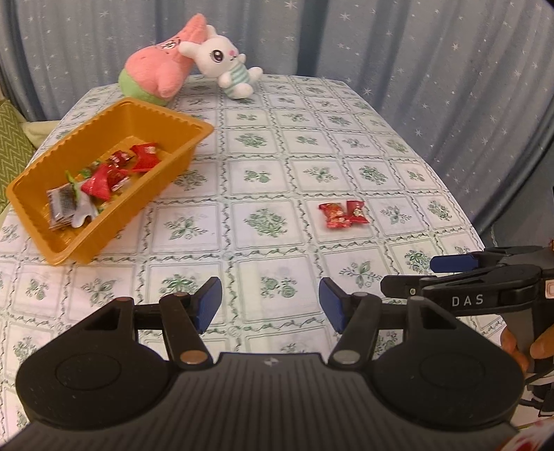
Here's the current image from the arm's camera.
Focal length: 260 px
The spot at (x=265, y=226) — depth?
325 mm.
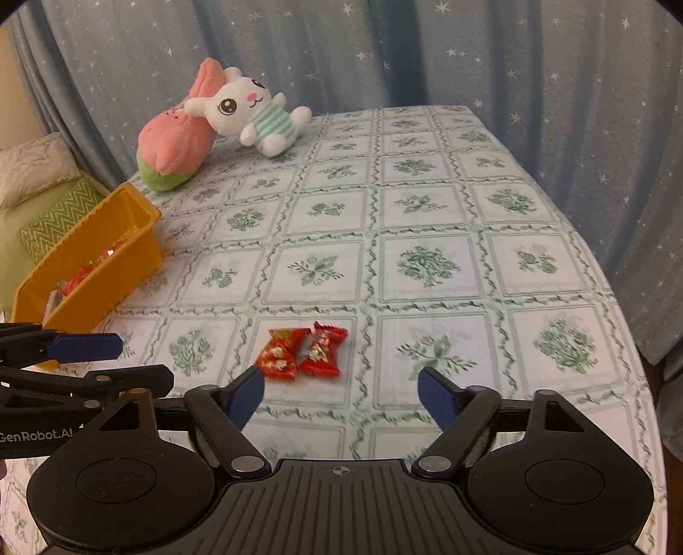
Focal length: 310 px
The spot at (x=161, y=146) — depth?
397 mm.
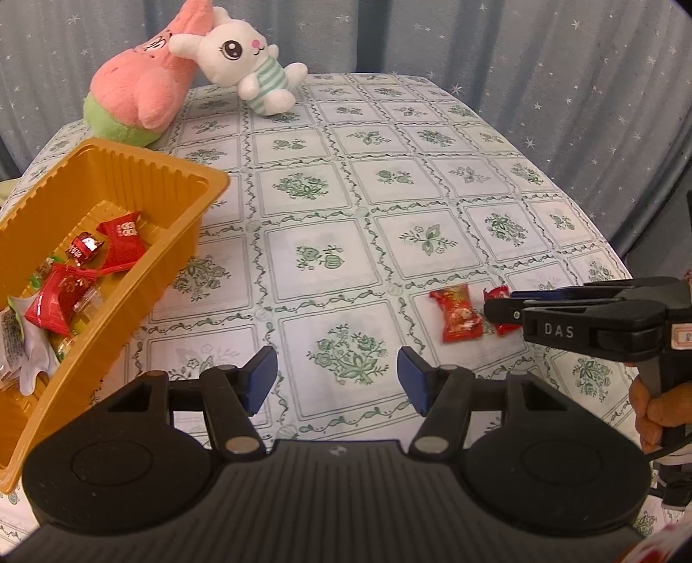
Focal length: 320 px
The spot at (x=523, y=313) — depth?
170 mm.
